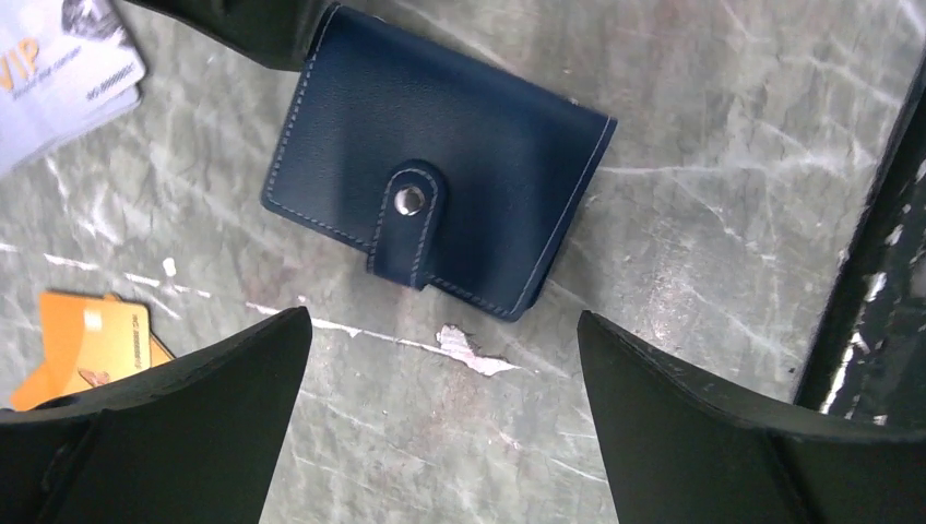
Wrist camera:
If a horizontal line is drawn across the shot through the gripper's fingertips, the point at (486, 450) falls below it.
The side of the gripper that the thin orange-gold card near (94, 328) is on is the left.
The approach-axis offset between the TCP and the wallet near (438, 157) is 48 millimetres.
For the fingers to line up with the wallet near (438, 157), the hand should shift 2 millimetres left.
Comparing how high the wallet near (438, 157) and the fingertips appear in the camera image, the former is higher.
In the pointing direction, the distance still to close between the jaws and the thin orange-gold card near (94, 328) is 28 millimetres.
